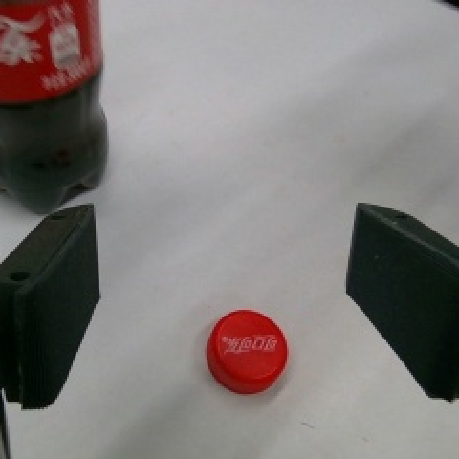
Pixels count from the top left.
object width the bottle cap:
0.031 m.
viewer distance to the bottle cap:
0.159 m.
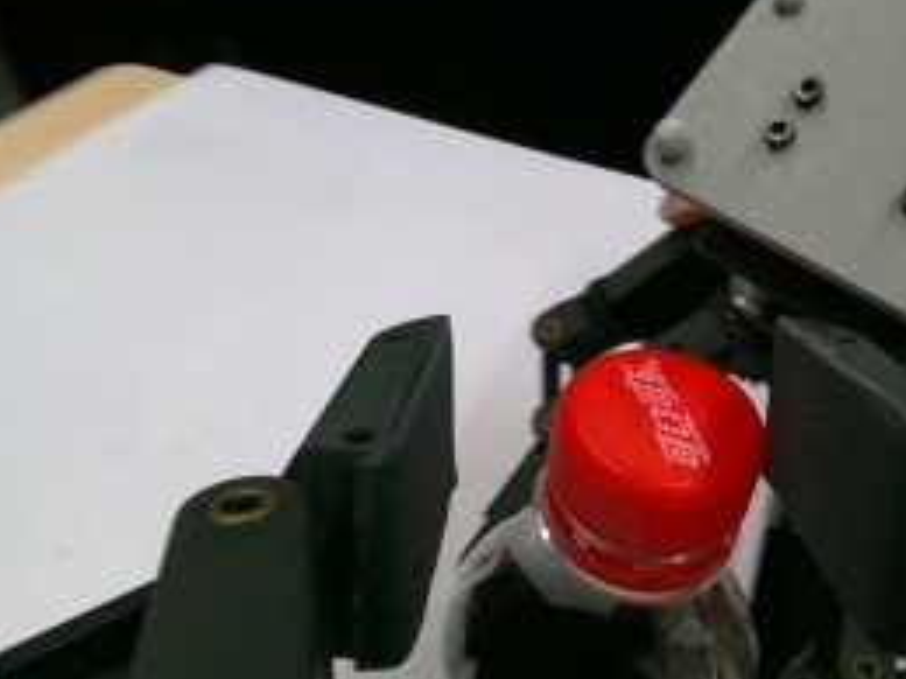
object width the red cap:
0.029 m.
viewer distance to the red cap:
0.103 m.
